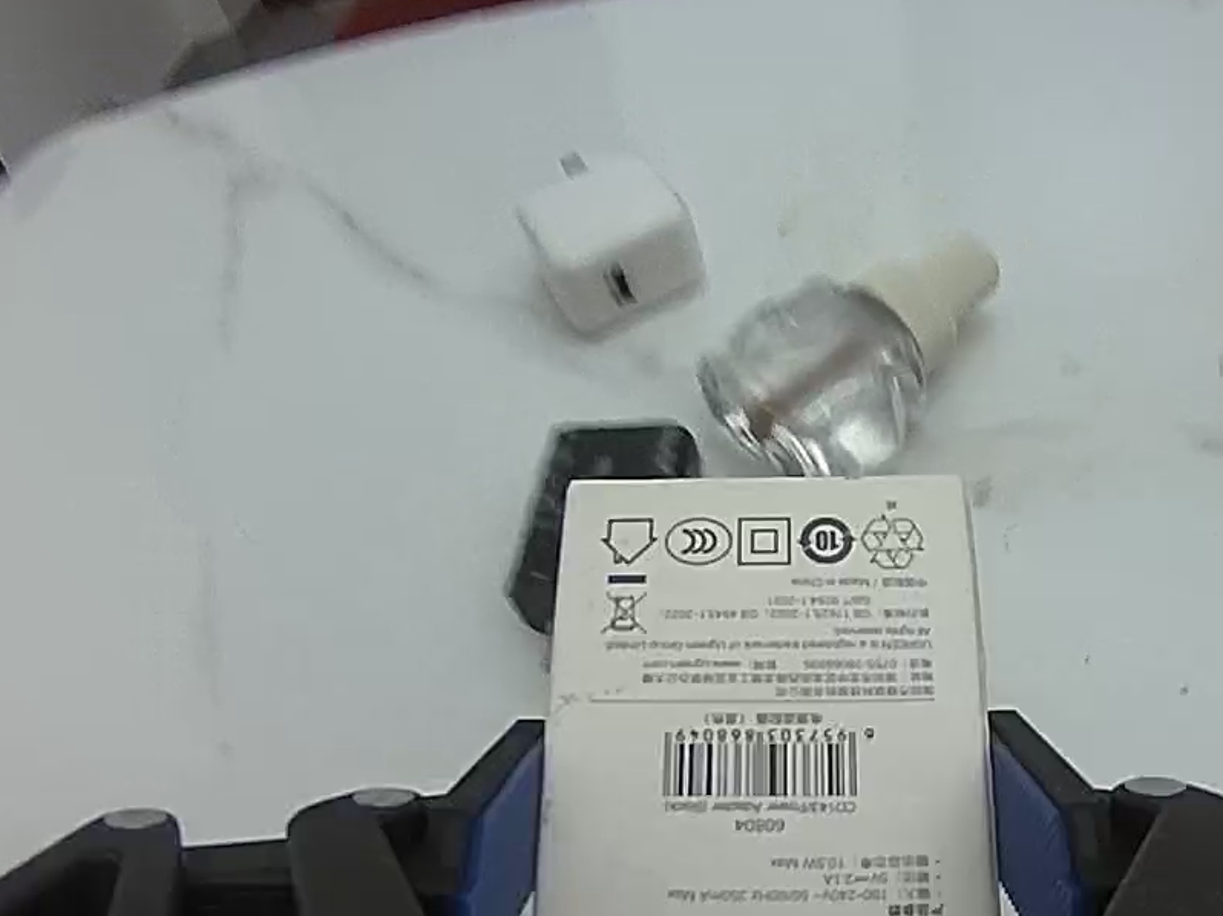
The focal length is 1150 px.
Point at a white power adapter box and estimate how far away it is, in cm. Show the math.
Location: (763, 824)
Edges: (546, 749), (986, 744)
Size in the image = √((986 − 546)² + (749 − 744)²) = 440 px
Physical size ≈ 5.1 cm
Depth = focal length × physical size / size in the image = 1150 × 5.1 / 440 = 13.3 cm
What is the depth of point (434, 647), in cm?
25.5
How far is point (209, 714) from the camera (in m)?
0.254
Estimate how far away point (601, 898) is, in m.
0.121
